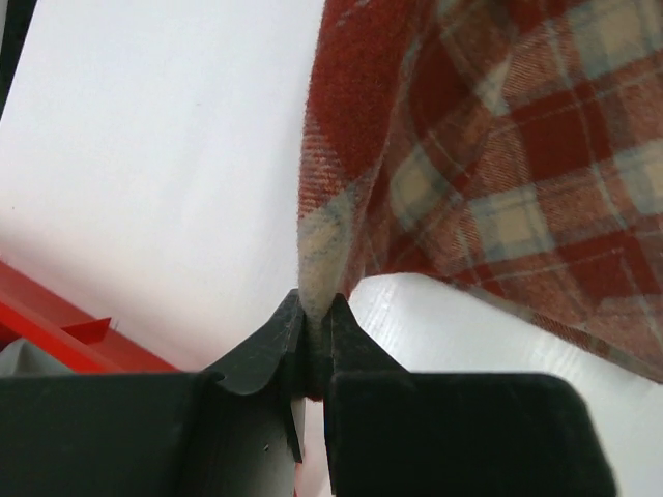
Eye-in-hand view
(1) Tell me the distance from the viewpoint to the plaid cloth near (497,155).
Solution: Along the camera's viewing axis, the plaid cloth near (497,155) is 25.4 cm out.
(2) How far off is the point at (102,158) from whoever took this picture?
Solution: The scene depth at the point at (102,158) is 36.0 cm.
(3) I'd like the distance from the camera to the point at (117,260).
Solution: In camera coordinates, the point at (117,260) has a depth of 36.0 cm.
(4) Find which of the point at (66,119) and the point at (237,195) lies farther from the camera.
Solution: Depth comparison of the point at (66,119) and the point at (237,195): the farther is the point at (66,119).
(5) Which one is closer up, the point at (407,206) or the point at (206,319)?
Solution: Weighing the point at (407,206) against the point at (206,319) for camera distance, the nearer is the point at (407,206).
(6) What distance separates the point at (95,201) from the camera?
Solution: Looking through the camera, the point at (95,201) is about 36.5 cm away.
